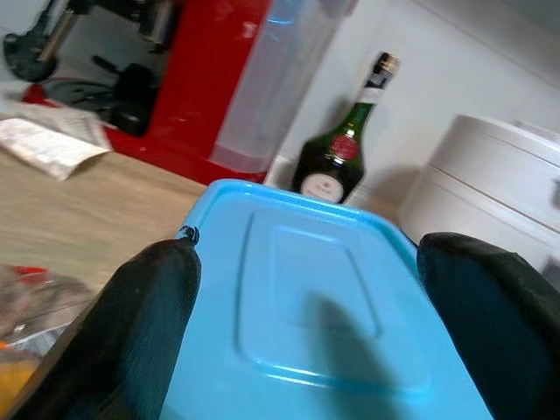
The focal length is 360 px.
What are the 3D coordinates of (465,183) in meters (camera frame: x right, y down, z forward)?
(0.197, -0.028, 0.387)

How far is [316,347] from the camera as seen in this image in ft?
0.379

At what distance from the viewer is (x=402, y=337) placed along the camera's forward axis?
5.21 inches

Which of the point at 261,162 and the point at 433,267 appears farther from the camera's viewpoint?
the point at 261,162

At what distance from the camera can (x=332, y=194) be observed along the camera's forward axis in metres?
0.468

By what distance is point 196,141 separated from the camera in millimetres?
349

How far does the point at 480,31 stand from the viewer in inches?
21.26

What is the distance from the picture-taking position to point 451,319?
0.291ft

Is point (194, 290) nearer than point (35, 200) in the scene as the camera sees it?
Yes

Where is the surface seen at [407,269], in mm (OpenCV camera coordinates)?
(66, 32, 191)

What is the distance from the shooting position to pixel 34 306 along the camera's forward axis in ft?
0.489

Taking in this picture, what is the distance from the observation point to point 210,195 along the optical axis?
7.70 inches

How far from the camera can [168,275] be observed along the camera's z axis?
0.077m

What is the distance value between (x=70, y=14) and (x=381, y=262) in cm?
33.3

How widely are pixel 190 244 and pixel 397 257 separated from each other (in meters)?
0.139

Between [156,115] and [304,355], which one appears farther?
[156,115]

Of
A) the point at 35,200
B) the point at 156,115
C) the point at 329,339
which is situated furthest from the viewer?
the point at 156,115

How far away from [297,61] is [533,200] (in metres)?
0.271

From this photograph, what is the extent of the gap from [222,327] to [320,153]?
1.268 ft

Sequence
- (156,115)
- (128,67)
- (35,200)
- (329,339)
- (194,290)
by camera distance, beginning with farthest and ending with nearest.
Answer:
(128,67) > (156,115) > (35,200) > (329,339) > (194,290)

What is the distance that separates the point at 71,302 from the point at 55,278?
23 mm

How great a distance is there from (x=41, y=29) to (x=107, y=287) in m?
0.382

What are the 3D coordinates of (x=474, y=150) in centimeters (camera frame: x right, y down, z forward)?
(20.9, -6.5, 39.1)
